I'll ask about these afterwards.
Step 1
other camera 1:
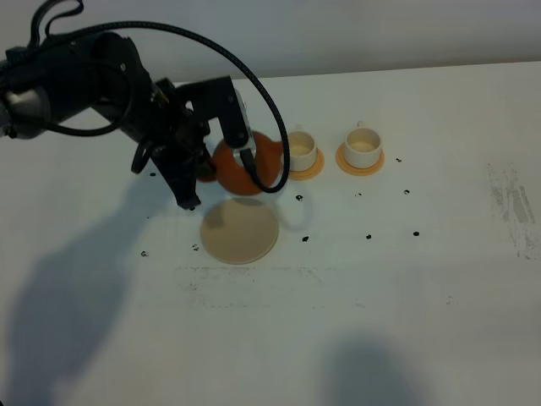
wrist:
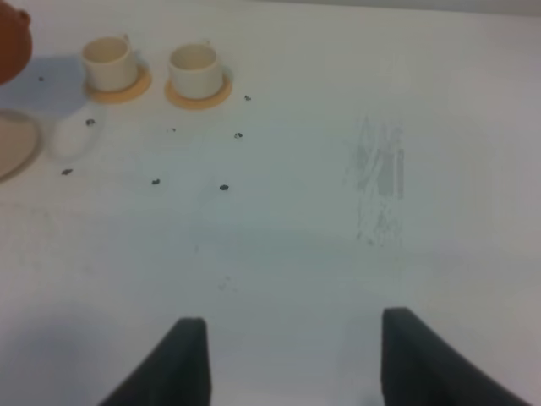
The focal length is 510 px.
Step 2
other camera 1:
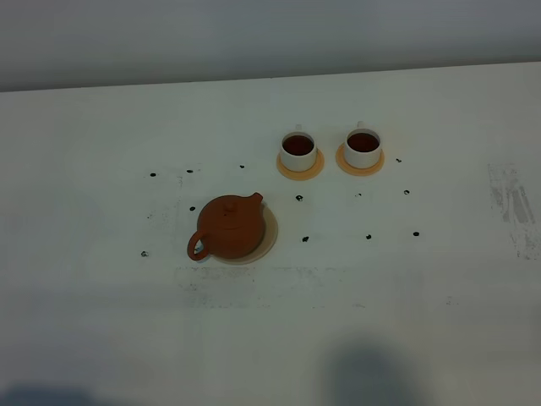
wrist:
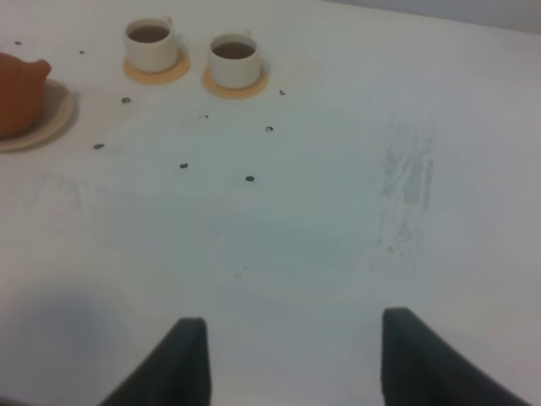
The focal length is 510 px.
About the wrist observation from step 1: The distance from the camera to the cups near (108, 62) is 56 cm.
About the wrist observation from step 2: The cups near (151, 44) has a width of 6 cm.
